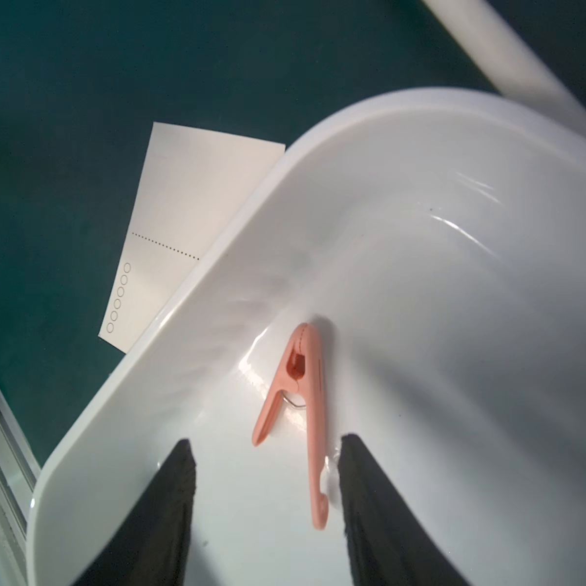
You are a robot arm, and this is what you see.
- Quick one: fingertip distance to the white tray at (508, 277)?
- 11.0 cm
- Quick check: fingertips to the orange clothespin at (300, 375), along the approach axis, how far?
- 5.1 cm
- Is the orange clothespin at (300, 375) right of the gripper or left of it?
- Right
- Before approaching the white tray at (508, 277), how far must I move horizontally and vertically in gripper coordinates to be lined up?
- 9.4 cm right / 3.1 cm up
